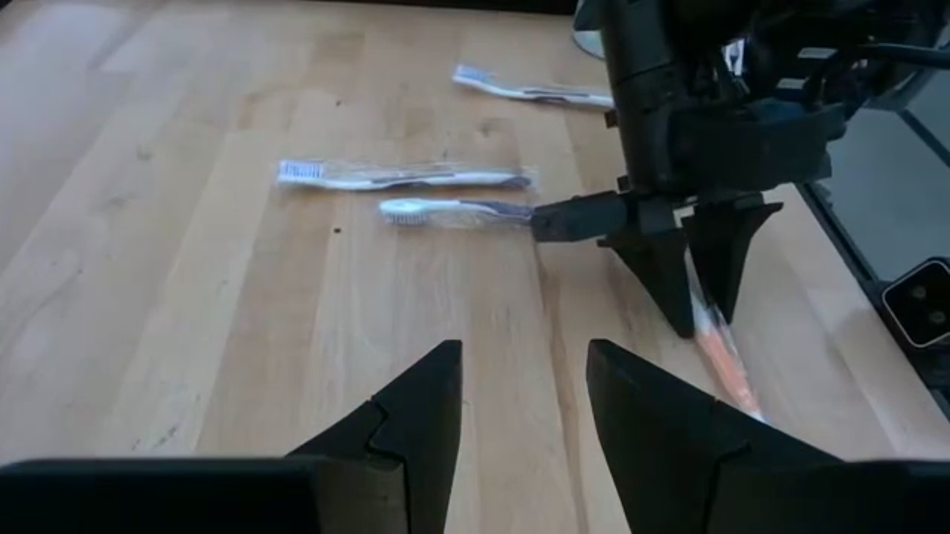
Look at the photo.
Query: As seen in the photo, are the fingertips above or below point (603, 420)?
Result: above
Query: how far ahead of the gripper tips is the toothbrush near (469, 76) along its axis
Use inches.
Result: 15
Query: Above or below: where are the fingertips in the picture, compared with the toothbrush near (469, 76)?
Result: below
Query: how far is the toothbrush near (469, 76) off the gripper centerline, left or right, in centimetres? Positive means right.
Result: -2
